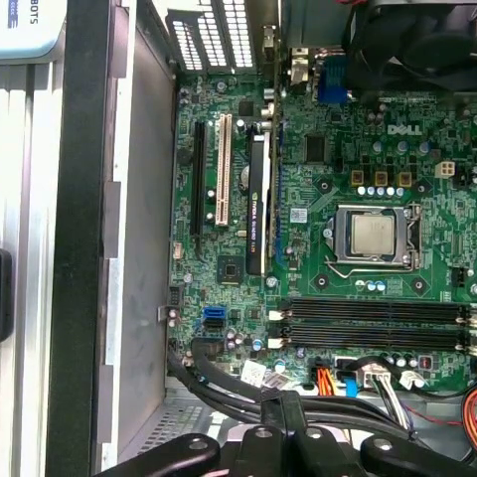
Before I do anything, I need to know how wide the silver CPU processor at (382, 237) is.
Measured across, the silver CPU processor at (382, 237) comes to 47 mm.
